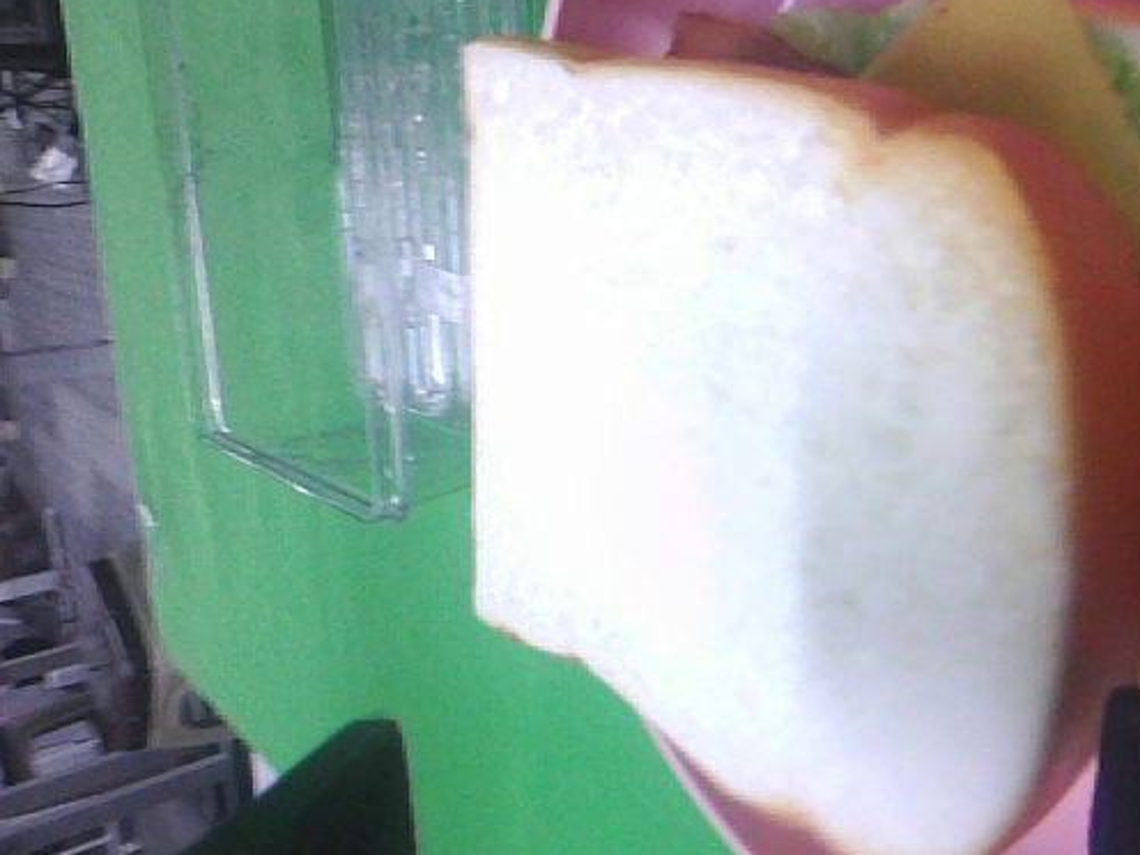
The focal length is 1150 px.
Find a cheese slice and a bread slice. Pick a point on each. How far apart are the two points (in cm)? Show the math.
Cheese slice: at (1000, 47), depth: about 14.2 cm
Bread slice: at (775, 433), depth: about 14.4 cm
Offset in the image plane: about 5.5 cm
Depth offset = 14.4 - 14.2 = 0.2 cm
Total distance = sqrt(offset in the image plane^2 + depth offset^2) = sqrt(5.5^2 + 0.2^2) = 5.5 cm
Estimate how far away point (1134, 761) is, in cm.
10.7
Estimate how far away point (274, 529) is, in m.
0.48
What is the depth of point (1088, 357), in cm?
11.9
